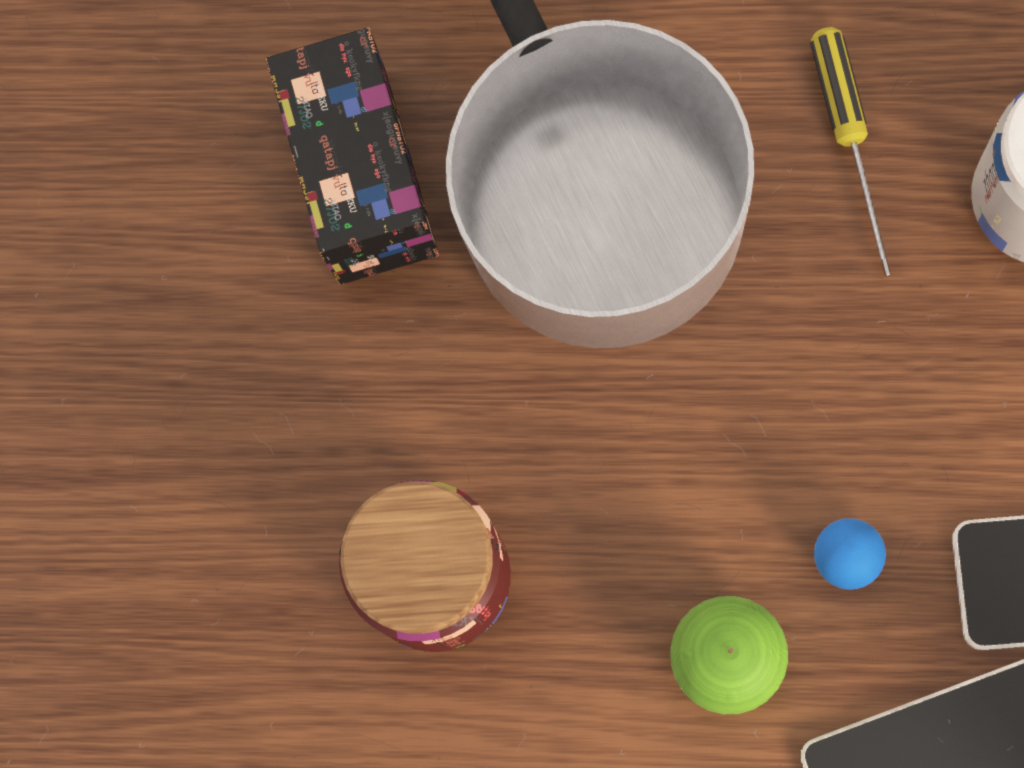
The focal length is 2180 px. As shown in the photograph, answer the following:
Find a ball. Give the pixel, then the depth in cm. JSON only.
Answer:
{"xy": [849, 553], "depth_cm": 120.6}

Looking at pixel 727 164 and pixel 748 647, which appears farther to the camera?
pixel 727 164

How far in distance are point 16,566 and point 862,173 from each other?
546mm

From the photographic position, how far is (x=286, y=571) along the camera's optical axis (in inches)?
49.85

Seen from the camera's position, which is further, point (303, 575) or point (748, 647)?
point (303, 575)

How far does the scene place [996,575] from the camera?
1.23m

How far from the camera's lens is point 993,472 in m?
1.25

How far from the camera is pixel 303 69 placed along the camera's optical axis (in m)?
1.24

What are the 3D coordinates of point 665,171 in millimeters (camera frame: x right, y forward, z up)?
(91, 1292, 126)

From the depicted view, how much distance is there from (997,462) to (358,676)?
0.39 meters

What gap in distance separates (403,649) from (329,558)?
0.07m

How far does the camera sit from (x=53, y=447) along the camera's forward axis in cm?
129.0

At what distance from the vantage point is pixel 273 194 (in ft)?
4.30

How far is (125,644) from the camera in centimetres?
126.5

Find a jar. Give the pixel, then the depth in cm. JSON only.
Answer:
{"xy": [425, 566], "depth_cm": 115.2}

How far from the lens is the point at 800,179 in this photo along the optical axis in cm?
128.9

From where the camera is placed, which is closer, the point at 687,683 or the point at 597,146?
the point at 687,683

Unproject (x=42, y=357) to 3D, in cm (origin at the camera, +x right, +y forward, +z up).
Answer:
(-28.0, 130.1, 1.6)

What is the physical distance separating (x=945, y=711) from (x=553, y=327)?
307 mm
